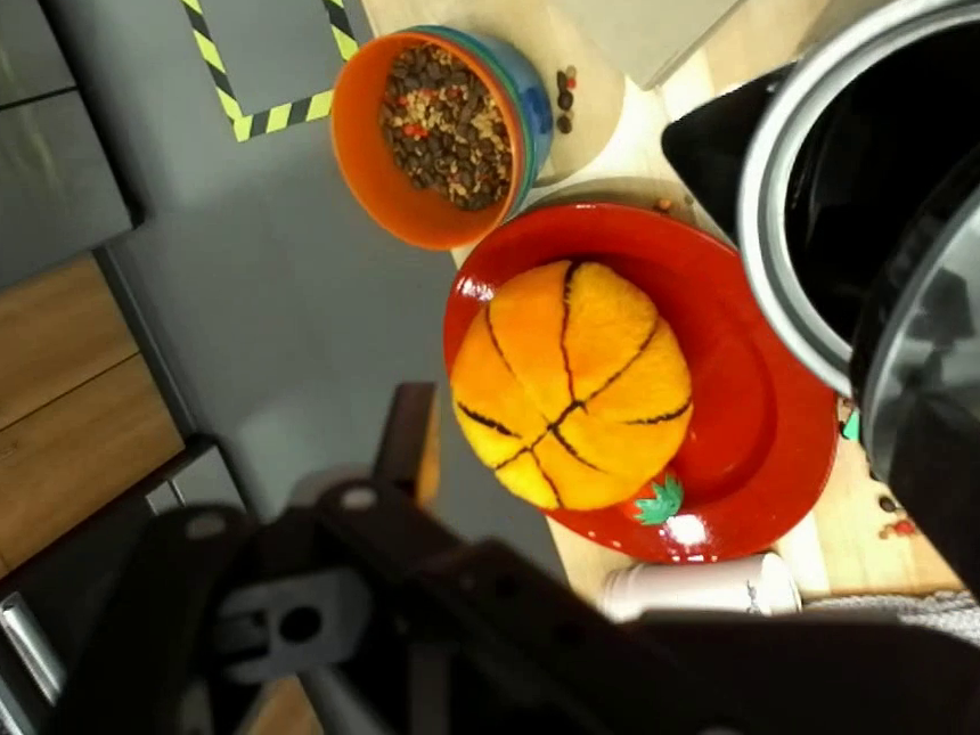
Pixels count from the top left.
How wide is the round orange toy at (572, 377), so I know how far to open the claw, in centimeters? 13
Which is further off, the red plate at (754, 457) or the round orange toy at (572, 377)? red plate
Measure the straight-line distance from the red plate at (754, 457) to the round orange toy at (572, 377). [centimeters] 14
